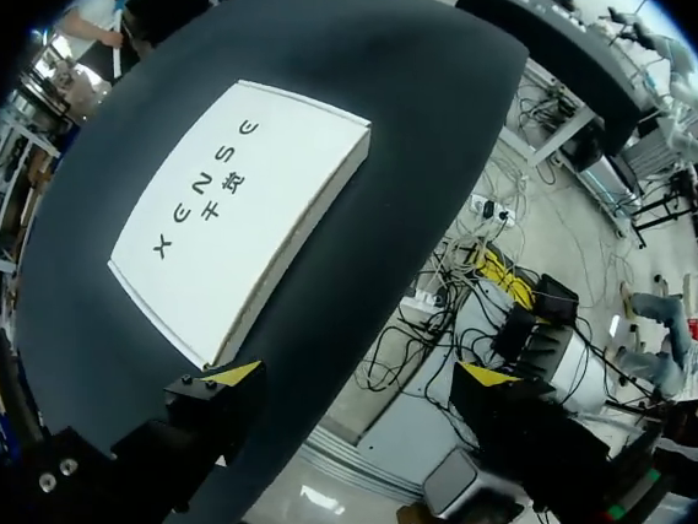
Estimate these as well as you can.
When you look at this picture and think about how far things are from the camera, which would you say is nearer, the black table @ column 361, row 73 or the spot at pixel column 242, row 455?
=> spot at pixel column 242, row 455
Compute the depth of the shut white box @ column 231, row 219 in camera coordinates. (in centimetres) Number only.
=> 15.0
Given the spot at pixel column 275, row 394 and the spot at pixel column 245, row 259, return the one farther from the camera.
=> spot at pixel column 275, row 394
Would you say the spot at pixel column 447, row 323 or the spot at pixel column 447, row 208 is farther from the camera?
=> spot at pixel column 447, row 323
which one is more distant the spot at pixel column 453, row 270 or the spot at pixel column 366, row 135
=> spot at pixel column 453, row 270
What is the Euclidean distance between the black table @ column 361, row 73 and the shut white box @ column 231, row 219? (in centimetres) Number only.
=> 21.5
